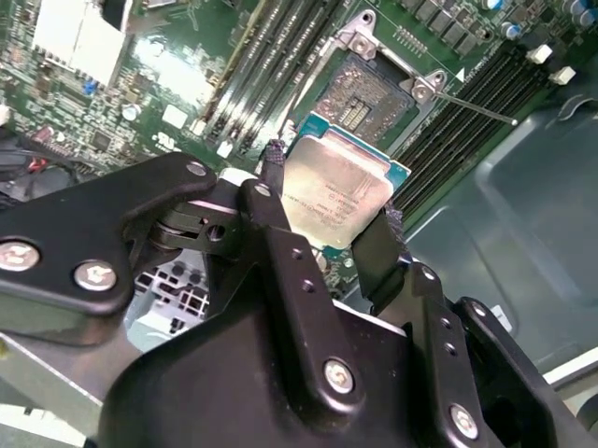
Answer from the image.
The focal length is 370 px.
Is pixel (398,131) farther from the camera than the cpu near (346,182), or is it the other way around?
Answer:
Pixel (398,131).
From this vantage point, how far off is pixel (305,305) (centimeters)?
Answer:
Approximately 7.2 centimeters.
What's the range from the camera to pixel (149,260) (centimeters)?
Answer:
Approximately 9.7 centimeters.
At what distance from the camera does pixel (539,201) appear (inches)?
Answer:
Approximately 7.8 inches.
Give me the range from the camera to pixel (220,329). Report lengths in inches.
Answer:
Approximately 2.6 inches.
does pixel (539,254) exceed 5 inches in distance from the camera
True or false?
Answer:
True.
